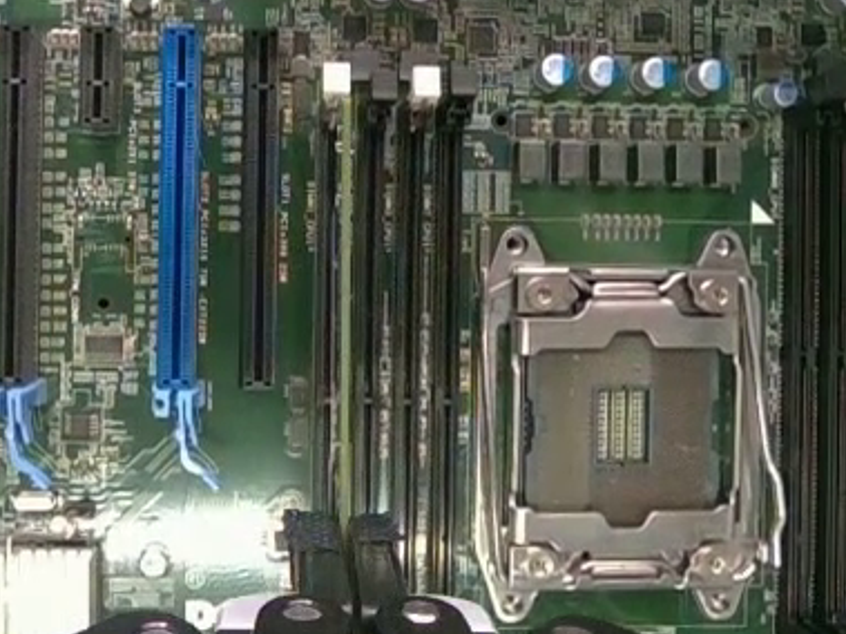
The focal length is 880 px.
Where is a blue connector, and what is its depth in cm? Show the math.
Location: (179, 179)
Endpoints: (169, 28), (185, 467)
Size in pixels = √((185 - 169)² + (467 - 28)²) = 439 px
Real size ≈ 10.8 cm
Depth = focal length × real size / size in pixels = 880 × 10.8 / 439 = 21.6 cm
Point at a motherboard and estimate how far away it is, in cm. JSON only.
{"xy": [463, 208], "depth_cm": 23.2}
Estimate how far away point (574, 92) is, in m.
0.234
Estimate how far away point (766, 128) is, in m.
0.236
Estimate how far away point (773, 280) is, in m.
0.236
